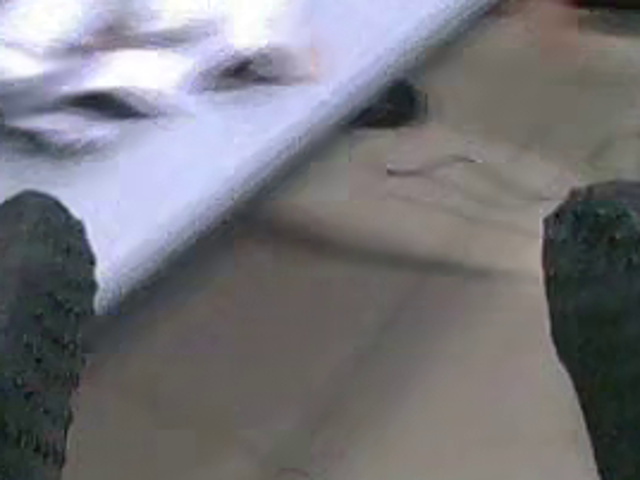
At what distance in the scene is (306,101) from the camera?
378mm

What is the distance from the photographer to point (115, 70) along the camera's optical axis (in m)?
0.37

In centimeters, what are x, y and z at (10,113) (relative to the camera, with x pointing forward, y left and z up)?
(34.6, 11.3, 4.6)

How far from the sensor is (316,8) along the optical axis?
0.45m

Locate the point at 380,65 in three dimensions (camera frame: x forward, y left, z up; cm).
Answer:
(40.4, -2.5, 7.3)

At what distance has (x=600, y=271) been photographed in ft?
0.31

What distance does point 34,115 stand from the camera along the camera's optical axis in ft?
1.14

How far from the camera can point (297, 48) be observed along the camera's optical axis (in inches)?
16.12

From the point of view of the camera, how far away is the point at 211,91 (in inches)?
15.20

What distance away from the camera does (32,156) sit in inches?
13.86

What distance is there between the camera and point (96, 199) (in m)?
0.33
